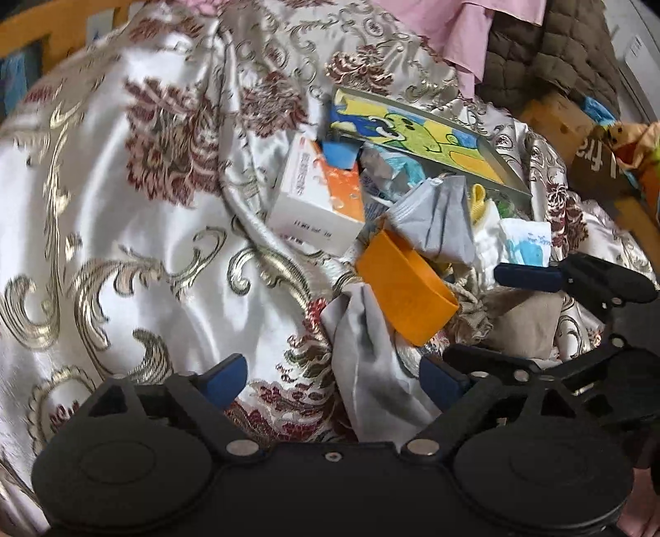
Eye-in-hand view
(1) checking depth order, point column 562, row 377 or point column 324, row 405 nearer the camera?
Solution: point column 562, row 377
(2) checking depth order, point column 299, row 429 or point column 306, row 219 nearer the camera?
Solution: point column 299, row 429
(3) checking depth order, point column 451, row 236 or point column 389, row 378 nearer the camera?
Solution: point column 389, row 378
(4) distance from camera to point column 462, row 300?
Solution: approximately 24.3 cm
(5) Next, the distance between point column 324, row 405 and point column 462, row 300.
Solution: approximately 14.3 cm
